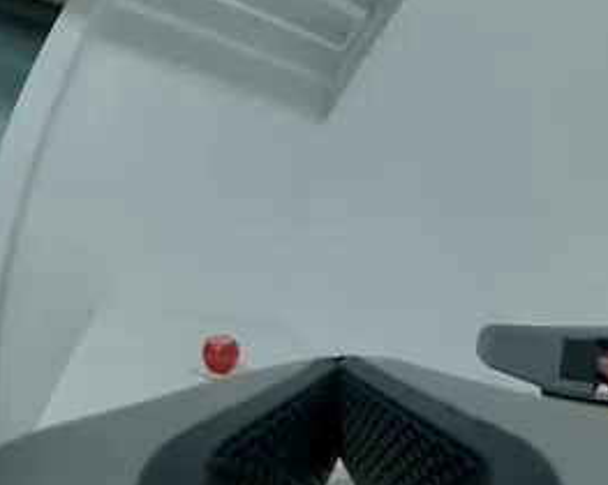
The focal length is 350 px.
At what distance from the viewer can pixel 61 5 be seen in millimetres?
1045

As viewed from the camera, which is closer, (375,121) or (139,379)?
(139,379)

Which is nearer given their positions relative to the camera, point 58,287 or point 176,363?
point 176,363

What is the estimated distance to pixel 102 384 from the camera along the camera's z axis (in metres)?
0.532

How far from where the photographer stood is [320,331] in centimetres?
104.2

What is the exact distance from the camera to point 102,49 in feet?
3.225

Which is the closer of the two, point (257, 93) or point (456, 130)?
point (456, 130)

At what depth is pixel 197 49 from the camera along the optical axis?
43.84 inches

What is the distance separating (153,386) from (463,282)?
0.587 metres

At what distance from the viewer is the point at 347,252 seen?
995 millimetres

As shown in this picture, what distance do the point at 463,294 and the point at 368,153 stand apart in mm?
547

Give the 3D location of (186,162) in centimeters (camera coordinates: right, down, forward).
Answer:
(-39.4, -25.7, 111.8)

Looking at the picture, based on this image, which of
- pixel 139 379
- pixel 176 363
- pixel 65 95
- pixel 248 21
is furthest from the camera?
pixel 248 21

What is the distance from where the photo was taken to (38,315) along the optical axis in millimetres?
945

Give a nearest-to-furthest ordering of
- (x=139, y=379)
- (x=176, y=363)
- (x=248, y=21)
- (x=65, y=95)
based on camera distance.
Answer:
(x=139, y=379) < (x=176, y=363) < (x=65, y=95) < (x=248, y=21)

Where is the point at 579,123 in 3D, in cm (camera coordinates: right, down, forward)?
(45.6, -18.8, 45.3)

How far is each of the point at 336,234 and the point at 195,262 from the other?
468 mm

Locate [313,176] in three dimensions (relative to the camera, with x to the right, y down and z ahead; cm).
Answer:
(3.3, -25.0, 130.8)

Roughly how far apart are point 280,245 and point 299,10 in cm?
96.8

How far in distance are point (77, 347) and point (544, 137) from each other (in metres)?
0.960

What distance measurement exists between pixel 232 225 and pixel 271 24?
809 millimetres

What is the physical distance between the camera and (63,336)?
97.4 cm

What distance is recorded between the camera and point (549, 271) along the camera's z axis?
1.571ft
